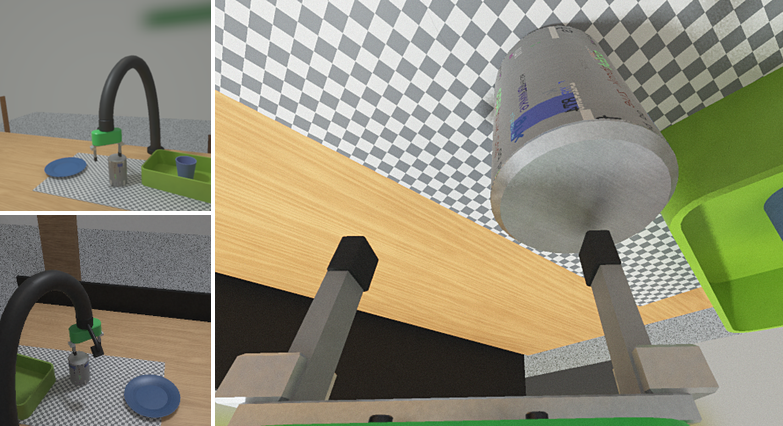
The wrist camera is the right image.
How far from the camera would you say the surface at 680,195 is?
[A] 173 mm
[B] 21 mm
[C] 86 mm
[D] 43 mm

A

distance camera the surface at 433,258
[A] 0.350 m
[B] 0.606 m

A

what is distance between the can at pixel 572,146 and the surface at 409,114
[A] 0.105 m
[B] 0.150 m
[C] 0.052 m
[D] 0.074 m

B

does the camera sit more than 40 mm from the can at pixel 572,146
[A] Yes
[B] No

A

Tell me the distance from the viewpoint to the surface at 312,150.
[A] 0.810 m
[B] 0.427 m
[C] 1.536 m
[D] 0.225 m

D

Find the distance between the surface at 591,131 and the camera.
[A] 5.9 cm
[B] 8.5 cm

B

